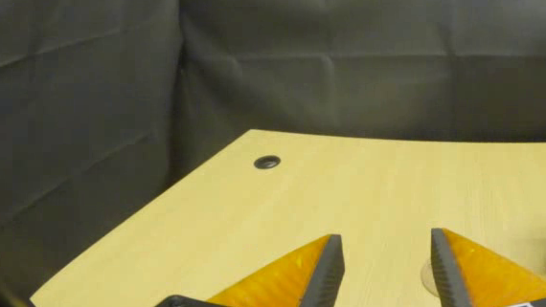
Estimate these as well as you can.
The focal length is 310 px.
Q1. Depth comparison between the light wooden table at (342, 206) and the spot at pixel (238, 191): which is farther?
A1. the spot at pixel (238, 191)

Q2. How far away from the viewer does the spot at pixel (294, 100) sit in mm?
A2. 894 mm

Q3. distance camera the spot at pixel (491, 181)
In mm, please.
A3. 433 mm

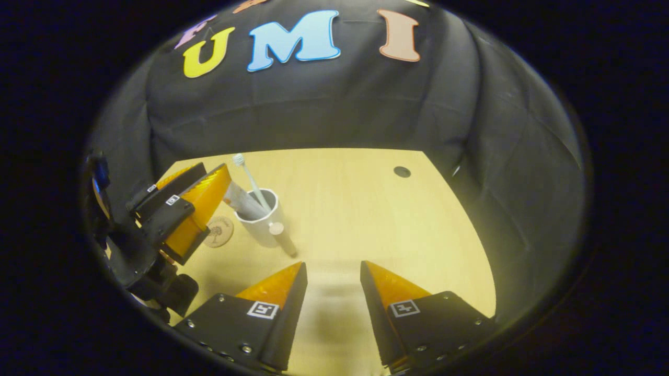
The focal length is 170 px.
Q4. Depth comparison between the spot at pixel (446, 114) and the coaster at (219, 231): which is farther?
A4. the spot at pixel (446, 114)

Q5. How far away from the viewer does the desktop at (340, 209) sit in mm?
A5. 375 mm

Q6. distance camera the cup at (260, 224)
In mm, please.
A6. 237 mm

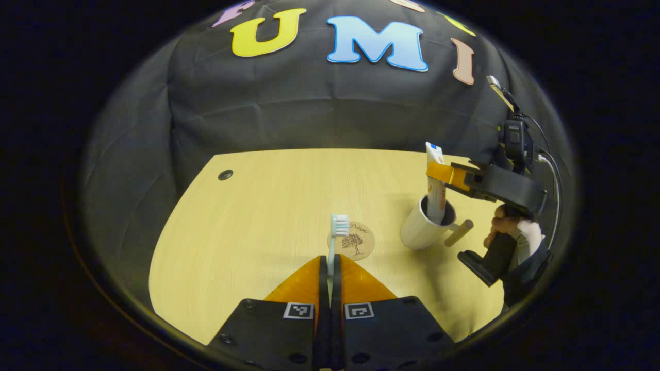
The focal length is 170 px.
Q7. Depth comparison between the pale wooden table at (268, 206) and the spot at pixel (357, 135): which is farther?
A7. the spot at pixel (357, 135)

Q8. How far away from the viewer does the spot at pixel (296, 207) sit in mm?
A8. 397 mm

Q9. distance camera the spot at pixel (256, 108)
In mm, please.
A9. 586 mm

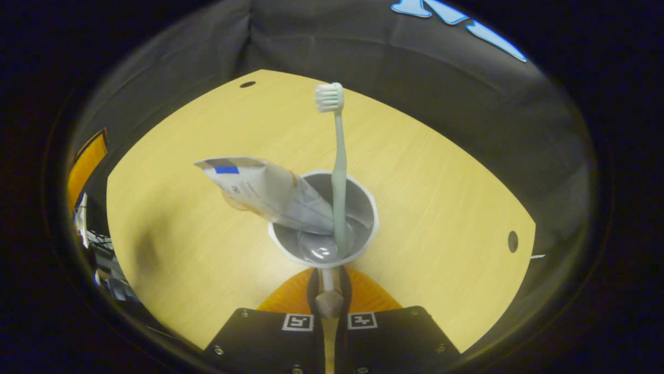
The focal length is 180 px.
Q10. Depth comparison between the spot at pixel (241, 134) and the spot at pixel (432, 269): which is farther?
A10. the spot at pixel (241, 134)

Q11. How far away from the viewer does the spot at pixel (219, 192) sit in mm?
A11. 204 mm

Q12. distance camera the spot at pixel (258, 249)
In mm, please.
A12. 173 mm

